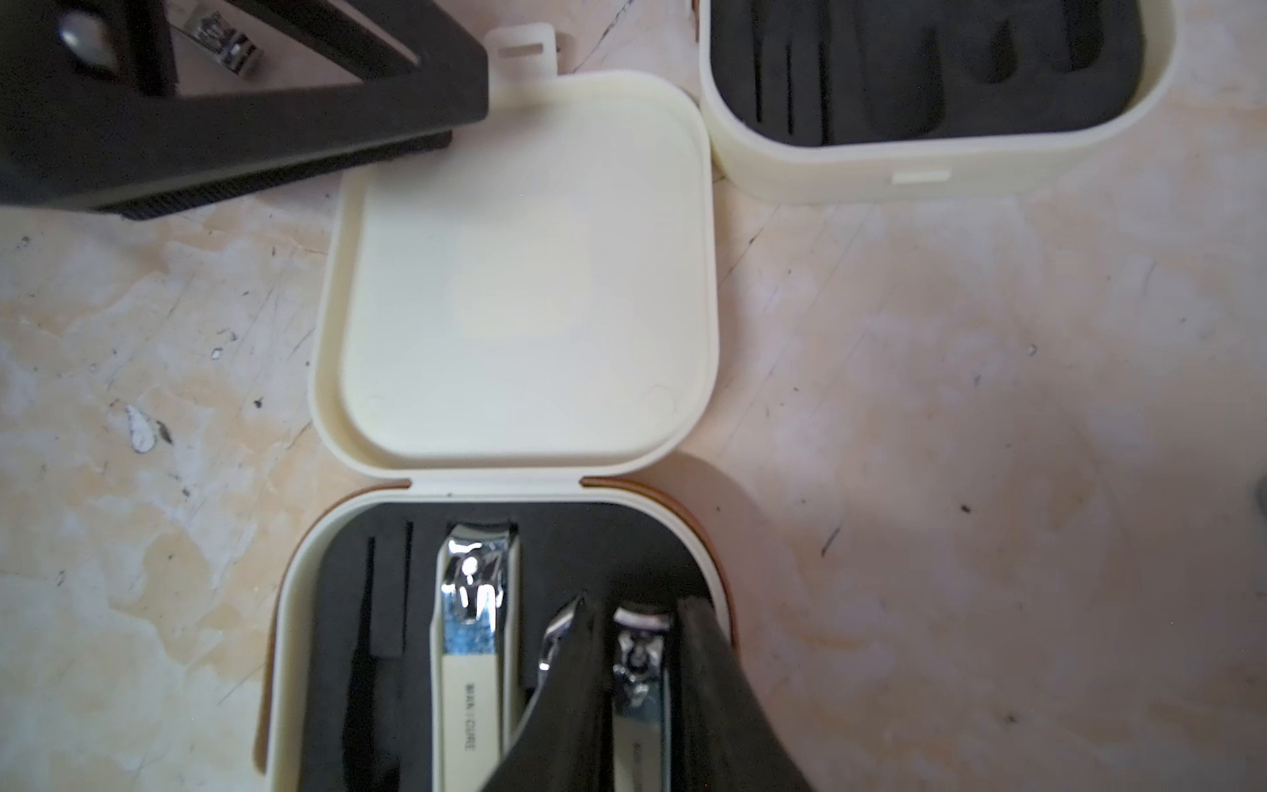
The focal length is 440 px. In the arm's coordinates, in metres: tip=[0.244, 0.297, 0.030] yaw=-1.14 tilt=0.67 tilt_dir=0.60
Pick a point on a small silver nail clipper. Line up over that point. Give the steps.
Small silver nail clipper: at (641, 678)
Going straight down, the gripper lands at: (636, 644)
Gap right in the image ≈ 0.002 m
Gap up in the image ≈ -0.006 m
Image right, in the arm's axes = (cos(yaw), sin(yaw)) = (cos(-1.14), sin(-1.14)) = (0.418, -0.909)
Image up, in the arm's axes = (-sin(yaw), cos(yaw)) = (0.909, 0.418)
Move = gap right × image right + gap up × image up = 0.002 × (0.418, -0.909) + (-0.006) × (0.909, 0.418) = (-0.005, -0.004) m
New position = tip + move = (0.244, 0.297) + (-0.005, -0.004) = (0.239, 0.293) m
Distance to move = √((-0.005)² + (-0.004)²) = 0.006 m
Lined up before the move (within 0.02 m)? 0.006 < 0.02, so yes
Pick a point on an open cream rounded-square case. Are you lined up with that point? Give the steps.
Open cream rounded-square case: at (284, 616)
Going straight down, the gripper lands at: (636, 644)
Gap right in the image ≈ -0.095 m
Gap up in the image ≈ -0.001 m
Image right, in the arm's axes = (cos(yaw), sin(yaw)) = (cos(-1.14), sin(-1.14)) = (0.418, -0.909)
Image up, in the arm's axes = (-sin(yaw), cos(yaw)) = (0.909, 0.418)
Move = gap right × image right + gap up × image up = -0.095 × (0.418, -0.909) + (-0.001) × (0.909, 0.418) = (-0.041, 0.086) m
New position = tip + move = (0.244, 0.297) + (-0.041, 0.086) = (0.203, 0.383) m
Distance to move = √((-0.041)² + 0.086²) = 0.095 m
Lined up (within 0.02 m)? 0.095 ≥ 0.02, so no
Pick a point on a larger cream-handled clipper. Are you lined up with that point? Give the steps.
Larger cream-handled clipper: at (474, 639)
Going straight down, the gripper lands at: (636, 644)
Gap right in the image ≈ -0.040 m
Gap up in the image ≈ -0.003 m
Image right, in the arm's axes = (cos(yaw), sin(yaw)) = (cos(-1.14), sin(-1.14)) = (0.418, -0.909)
Image up, in the arm's axes = (-sin(yaw), cos(yaw)) = (0.909, 0.418)
Move = gap right × image right + gap up × image up = -0.040 × (0.418, -0.909) + (-0.003) × (0.909, 0.418) = (-0.019, 0.035) m
New position = tip + move = (0.244, 0.297) + (-0.019, 0.035) = (0.225, 0.332) m
Distance to move = √((-0.019)² + 0.035²) = 0.040 m
Lined up (within 0.02 m)? 0.040 ≥ 0.02, so no
